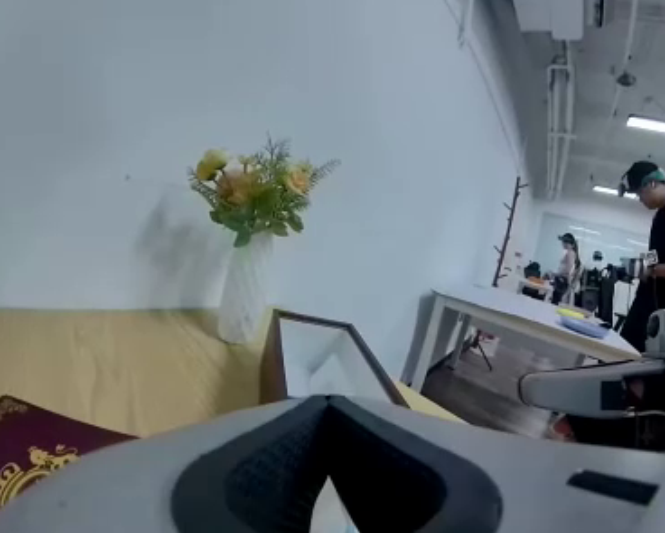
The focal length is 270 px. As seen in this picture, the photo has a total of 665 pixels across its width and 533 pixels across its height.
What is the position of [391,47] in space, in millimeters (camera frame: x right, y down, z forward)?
(198, -720, 748)

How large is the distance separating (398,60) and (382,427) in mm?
1056

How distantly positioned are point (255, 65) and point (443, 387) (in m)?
2.036

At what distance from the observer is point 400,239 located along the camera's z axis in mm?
1035

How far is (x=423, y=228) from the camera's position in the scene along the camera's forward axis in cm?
116.8

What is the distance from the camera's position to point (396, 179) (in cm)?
92.8

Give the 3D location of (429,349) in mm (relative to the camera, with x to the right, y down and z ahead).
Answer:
(505, 434, 1355)

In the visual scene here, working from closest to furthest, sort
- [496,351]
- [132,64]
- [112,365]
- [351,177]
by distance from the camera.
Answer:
[112,365]
[132,64]
[351,177]
[496,351]

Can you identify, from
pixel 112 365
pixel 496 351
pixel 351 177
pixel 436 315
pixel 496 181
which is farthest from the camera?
pixel 496 351

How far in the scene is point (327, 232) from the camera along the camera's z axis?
736 millimetres

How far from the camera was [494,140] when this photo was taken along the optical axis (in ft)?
5.986

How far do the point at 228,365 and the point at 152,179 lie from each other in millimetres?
330

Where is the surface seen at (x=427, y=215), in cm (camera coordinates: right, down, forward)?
(42.2, -22.5, 117.0)

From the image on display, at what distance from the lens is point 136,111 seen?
34.4cm

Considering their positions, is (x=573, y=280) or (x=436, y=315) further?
(x=573, y=280)

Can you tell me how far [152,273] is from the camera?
1.426 feet

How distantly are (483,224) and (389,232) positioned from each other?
1.385 metres

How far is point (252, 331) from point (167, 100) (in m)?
0.420

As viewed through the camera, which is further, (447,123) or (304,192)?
(447,123)

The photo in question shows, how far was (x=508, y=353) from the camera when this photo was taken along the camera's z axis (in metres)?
2.657

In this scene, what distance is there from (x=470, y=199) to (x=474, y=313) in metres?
0.760

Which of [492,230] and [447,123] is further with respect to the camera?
[492,230]

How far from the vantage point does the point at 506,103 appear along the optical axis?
2020mm
